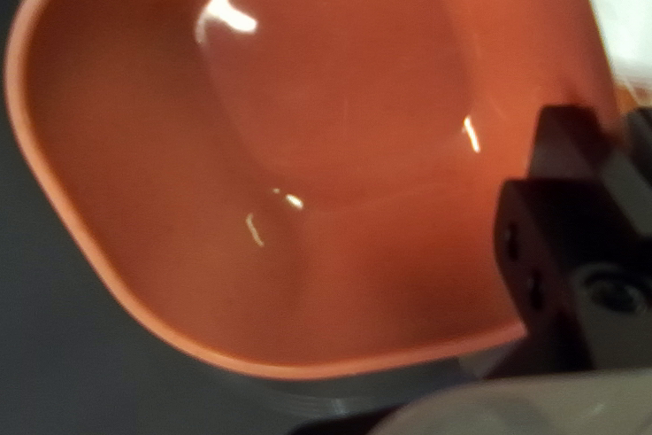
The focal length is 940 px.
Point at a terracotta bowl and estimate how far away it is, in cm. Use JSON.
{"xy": [302, 42], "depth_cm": 18.6}
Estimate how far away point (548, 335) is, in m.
0.113
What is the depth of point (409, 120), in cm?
19.2
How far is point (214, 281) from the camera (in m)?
0.189
